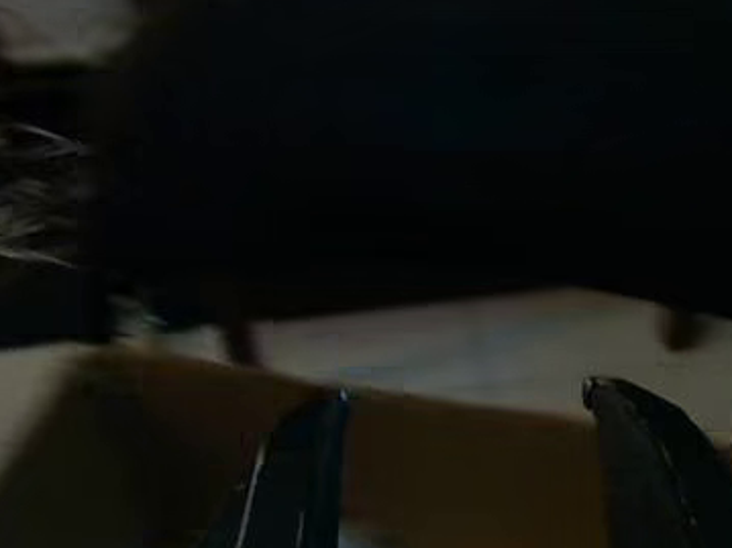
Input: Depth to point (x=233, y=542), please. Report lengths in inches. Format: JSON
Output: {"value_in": 3.1}
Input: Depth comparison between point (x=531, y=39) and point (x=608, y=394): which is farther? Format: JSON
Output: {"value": "point (x=531, y=39)"}
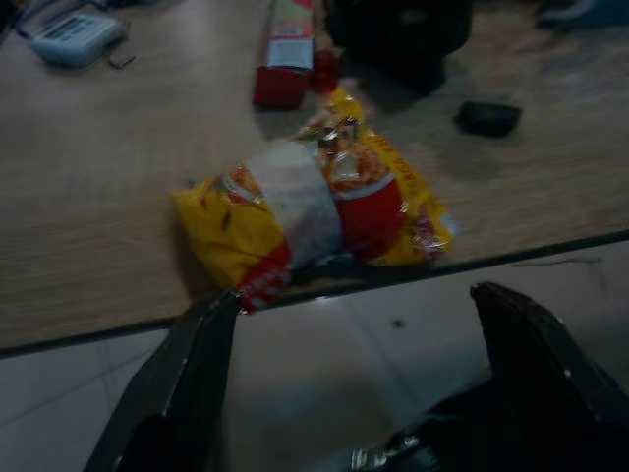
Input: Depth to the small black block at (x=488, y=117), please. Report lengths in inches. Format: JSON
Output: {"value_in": 11.4}
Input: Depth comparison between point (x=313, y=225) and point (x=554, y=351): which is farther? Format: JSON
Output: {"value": "point (x=313, y=225)"}
